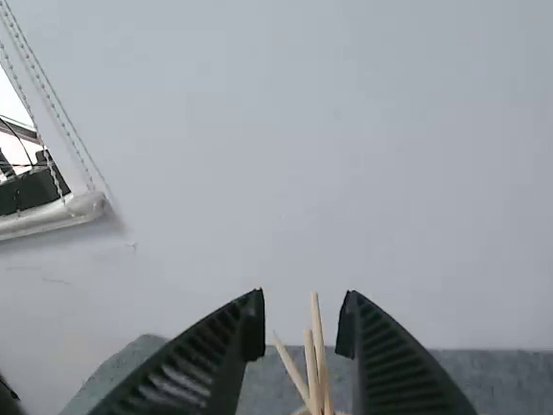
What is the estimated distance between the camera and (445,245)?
415mm

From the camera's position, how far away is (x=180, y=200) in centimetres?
54.1

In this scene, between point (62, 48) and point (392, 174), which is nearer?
point (392, 174)

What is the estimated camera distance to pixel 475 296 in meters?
0.428

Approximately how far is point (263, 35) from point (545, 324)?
384 mm

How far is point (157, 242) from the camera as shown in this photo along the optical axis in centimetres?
59.7

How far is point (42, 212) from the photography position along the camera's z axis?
0.628 meters

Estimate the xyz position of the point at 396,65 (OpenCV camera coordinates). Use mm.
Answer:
(98, -116, 352)

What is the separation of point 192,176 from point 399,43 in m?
0.277

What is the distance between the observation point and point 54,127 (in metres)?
0.567

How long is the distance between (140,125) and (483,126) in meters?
0.365

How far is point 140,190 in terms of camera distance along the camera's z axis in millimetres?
562

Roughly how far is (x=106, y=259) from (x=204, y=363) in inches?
24.39

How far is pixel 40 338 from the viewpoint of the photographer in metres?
0.887

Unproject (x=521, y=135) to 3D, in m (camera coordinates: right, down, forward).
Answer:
(0.192, -0.056, 0.333)

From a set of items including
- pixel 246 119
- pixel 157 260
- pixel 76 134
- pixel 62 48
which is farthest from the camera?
pixel 157 260

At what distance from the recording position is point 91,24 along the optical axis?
47.1cm

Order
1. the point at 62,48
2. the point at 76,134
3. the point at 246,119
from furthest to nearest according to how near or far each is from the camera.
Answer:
the point at 76,134 → the point at 62,48 → the point at 246,119

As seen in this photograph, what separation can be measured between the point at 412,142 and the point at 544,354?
256 mm

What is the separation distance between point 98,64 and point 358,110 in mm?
300

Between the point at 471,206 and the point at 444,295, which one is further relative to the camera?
the point at 444,295

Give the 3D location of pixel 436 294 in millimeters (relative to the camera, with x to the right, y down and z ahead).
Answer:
(169, 92, 448)

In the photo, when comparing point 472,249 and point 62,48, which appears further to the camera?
point 62,48
